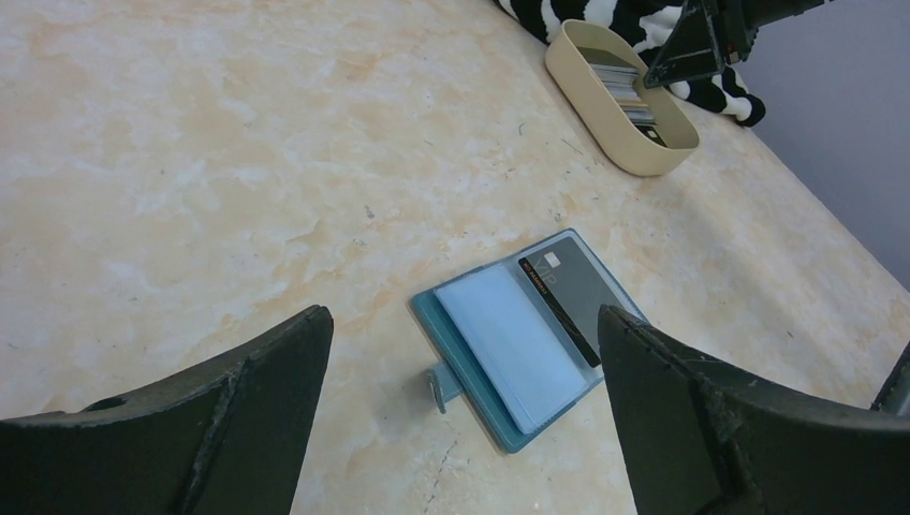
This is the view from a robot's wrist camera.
Question: How far do I need to slide sideways to line up with the black VIP card at [573, 289]? Answer in cm.
Answer: Right by 7.6 cm.

Question: Forward gap along the approach axis between gripper tips and the black VIP card at [573, 289]? Answer in cm.
Answer: Approx. 10.7 cm.

